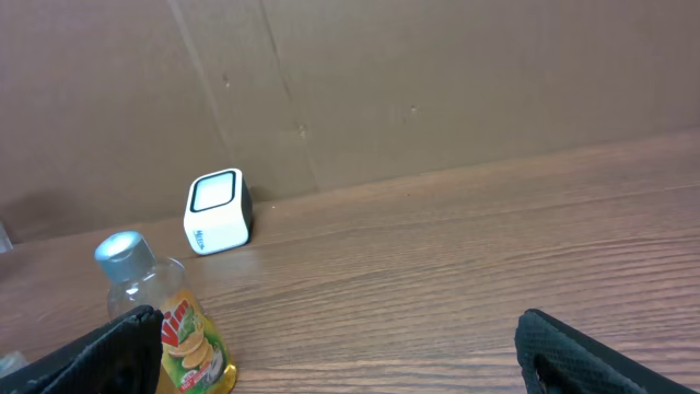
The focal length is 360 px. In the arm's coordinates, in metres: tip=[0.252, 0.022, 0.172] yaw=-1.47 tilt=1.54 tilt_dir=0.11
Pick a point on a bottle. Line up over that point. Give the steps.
Bottle: at (149, 284)
Spot straight below the gripper: below the picture
Error right in the picture ≈ -0.163 m
Error up in the picture ≈ 0.131 m
Picture right, in the arm's axes = (cos(yaw), sin(yaw)) = (cos(-1.47), sin(-1.47)) = (0.101, -0.995)
Picture up, in the arm's axes = (-sin(yaw), cos(yaw)) = (0.995, 0.101)
Move = error right · picture right + error up · picture up = -0.163 · (0.101, -0.995) + 0.131 · (0.995, 0.101) = (0.114, 0.175) m
Goal = tip + move = (0.252, 0.022) + (0.114, 0.175) = (0.366, 0.197) m
Distance to move = √(0.114² + 0.175²) = 0.209 m
Already lined up (within 0.02 m)? 0.209 ≥ 0.02, so no
